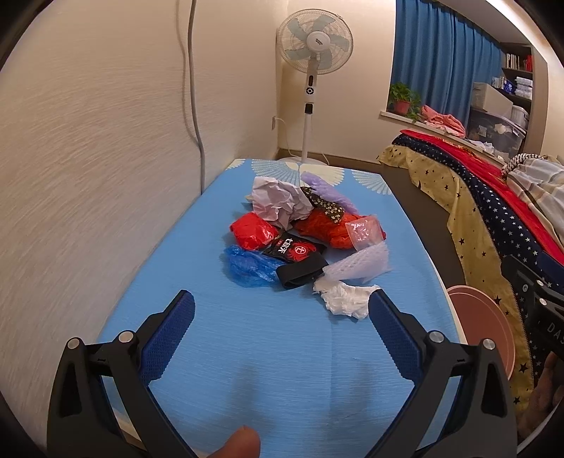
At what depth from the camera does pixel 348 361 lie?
19.8 cm

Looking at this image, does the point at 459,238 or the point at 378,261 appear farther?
the point at 459,238

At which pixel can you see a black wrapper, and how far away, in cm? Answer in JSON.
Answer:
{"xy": [294, 248], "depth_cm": 33.6}

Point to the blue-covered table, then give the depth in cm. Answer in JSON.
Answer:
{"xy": [246, 352], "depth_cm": 20.4}

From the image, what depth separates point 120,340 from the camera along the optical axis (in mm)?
57

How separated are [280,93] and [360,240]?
56.23 inches

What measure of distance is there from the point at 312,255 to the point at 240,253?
101mm

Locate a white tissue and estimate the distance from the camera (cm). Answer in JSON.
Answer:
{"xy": [347, 298], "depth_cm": 25.1}

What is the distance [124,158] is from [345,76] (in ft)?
5.007

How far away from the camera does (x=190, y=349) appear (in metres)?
0.196

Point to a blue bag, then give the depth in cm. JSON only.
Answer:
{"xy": [246, 265], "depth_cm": 28.4}

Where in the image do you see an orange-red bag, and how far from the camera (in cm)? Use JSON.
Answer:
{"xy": [324, 227], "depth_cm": 32.7}

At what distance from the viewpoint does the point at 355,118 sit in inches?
54.17

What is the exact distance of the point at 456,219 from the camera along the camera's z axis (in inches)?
18.98

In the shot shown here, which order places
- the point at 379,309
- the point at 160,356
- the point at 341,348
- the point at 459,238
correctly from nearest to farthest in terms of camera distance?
the point at 160,356
the point at 379,309
the point at 341,348
the point at 459,238

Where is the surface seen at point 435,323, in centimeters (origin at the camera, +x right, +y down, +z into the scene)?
(21.3, 12.9, 22.7)

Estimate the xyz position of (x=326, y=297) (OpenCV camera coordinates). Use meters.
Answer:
(0.054, 0.084, 0.261)

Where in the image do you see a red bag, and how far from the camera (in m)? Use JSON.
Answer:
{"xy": [254, 231], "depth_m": 0.329}

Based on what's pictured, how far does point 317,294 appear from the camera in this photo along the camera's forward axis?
0.274m

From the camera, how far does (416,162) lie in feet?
2.496

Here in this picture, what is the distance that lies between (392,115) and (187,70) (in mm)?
1544

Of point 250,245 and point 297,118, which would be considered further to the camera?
point 297,118

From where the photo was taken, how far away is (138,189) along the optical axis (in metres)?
0.244
